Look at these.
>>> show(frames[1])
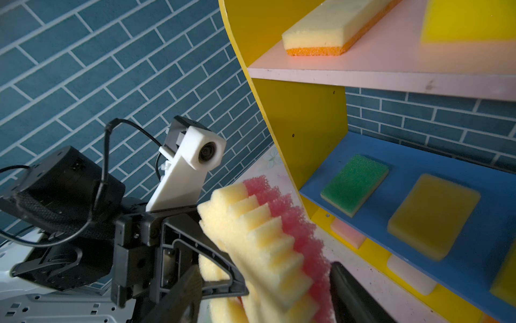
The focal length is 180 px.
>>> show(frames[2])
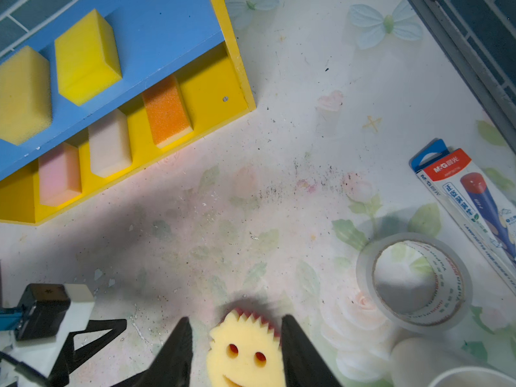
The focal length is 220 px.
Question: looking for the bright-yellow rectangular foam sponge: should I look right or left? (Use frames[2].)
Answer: left

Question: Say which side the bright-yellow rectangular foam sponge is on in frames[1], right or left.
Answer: right

